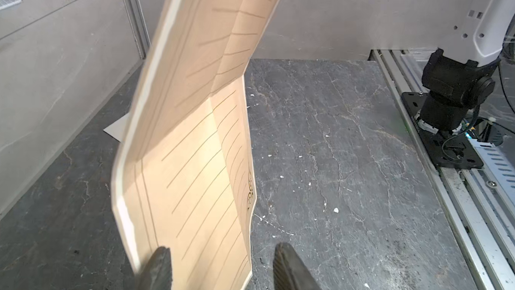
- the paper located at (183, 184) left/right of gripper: left
